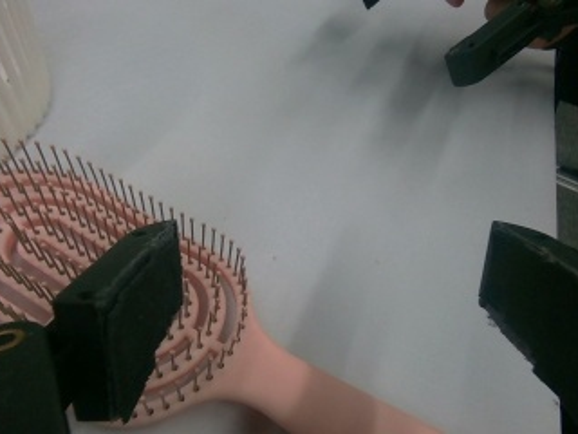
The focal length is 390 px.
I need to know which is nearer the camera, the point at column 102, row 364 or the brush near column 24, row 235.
The nearer one is the point at column 102, row 364.
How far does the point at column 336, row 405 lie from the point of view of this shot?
Around 124 mm.
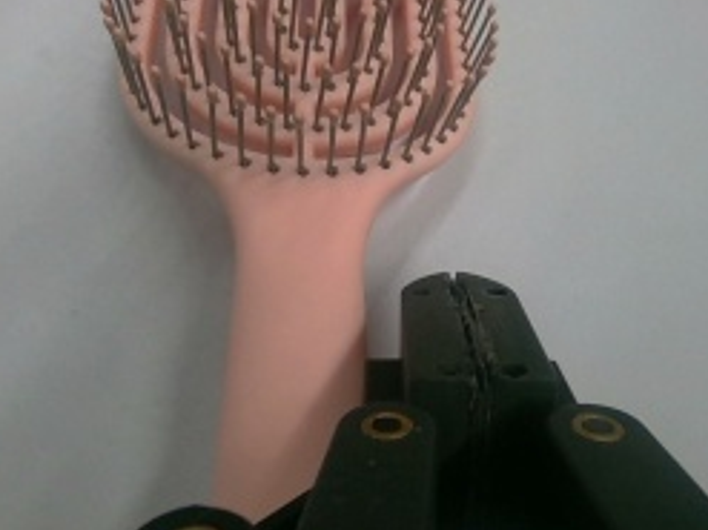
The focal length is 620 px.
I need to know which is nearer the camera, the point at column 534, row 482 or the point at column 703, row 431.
The nearer one is the point at column 534, row 482.
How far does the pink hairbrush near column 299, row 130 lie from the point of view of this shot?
Around 113 mm.
